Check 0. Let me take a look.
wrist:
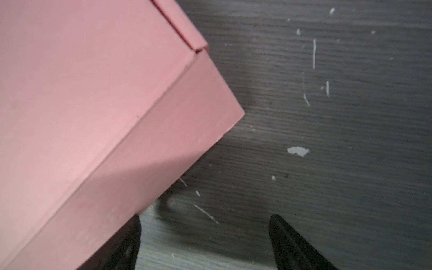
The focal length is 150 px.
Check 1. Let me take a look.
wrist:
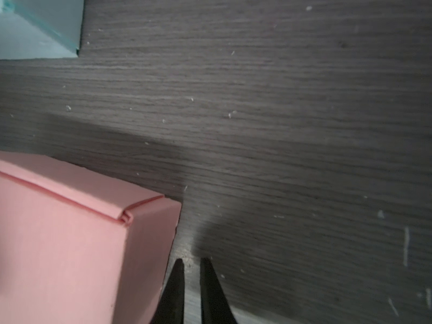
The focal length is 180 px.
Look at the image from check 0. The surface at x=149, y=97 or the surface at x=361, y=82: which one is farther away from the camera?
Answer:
The surface at x=361, y=82.
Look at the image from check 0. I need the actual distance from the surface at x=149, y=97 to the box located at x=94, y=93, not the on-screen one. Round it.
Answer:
2 cm.
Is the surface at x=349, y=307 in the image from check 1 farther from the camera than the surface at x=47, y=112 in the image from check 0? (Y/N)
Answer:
Y.
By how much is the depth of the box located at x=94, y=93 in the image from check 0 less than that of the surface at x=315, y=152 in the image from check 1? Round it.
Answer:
4 cm.
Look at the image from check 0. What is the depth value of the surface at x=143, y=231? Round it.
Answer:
11 cm.
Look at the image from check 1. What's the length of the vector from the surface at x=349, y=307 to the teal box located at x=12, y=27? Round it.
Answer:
23 cm.
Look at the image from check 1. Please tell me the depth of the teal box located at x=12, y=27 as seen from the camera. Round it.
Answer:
9 cm.
